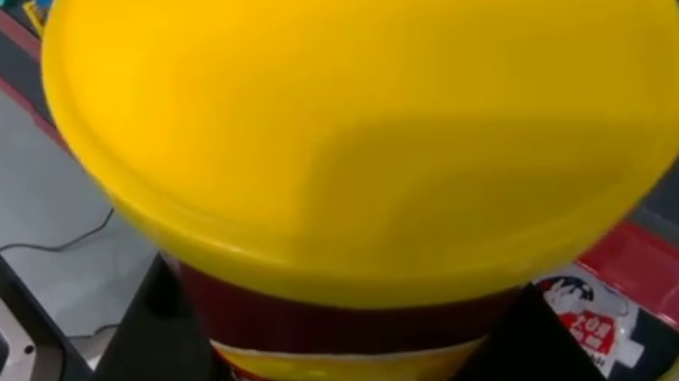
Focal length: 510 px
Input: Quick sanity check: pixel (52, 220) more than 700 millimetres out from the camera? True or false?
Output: true
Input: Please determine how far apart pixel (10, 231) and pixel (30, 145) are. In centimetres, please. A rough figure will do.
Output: 25 centimetres
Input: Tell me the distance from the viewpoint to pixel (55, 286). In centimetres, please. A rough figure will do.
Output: 119 centimetres
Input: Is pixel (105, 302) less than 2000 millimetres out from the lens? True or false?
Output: true
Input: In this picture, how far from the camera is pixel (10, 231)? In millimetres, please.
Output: 1239 millimetres
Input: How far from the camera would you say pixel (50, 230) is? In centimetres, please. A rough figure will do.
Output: 124 centimetres
